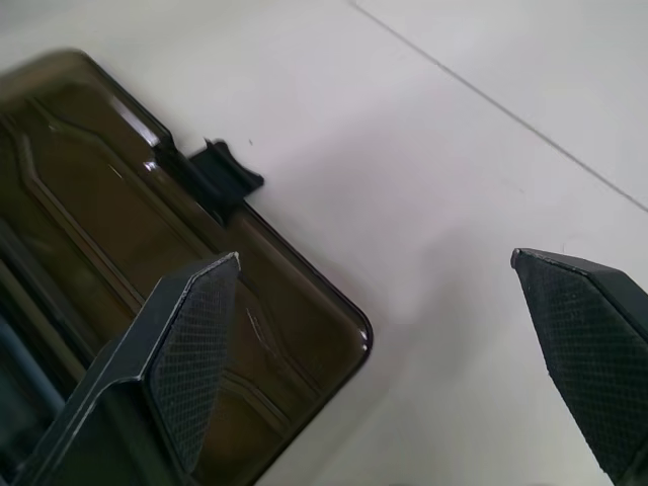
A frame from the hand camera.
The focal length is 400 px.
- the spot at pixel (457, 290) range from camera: 16.6 cm
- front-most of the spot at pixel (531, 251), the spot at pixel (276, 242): the spot at pixel (531, 251)
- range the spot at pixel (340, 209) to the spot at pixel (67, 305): 11.6 cm
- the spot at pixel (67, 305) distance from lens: 14.6 cm
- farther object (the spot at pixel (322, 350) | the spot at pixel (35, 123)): the spot at pixel (35, 123)
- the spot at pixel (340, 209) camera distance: 18.4 cm
